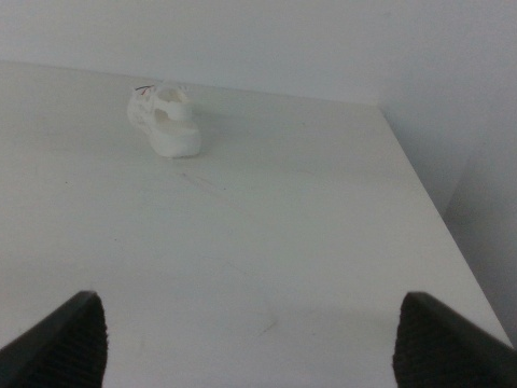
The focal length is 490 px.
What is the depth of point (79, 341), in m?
0.10
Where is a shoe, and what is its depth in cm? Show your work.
Location: (159, 106)
Endpoints: (152, 85), (172, 156)
Size in pixels = √((172 - 152)² + (156 - 85)²) = 74 px
Real size ≈ 7.2 cm
Distance = focal length · real size / size in pixels = 490 · 7.2 / 74 = 47.7 cm
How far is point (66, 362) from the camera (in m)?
0.09
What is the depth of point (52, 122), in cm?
50.9
